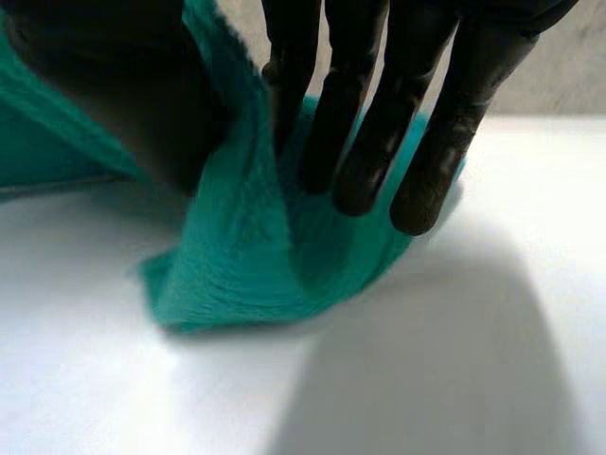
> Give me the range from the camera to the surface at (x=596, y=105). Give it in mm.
513 millimeters
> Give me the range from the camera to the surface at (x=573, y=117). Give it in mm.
510 millimeters
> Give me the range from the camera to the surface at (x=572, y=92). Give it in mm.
516 millimeters
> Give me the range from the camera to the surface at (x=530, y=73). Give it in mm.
522 millimeters
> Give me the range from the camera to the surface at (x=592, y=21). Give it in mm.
480 millimeters
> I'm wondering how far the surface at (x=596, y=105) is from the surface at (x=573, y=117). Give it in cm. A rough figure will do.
4 centimeters
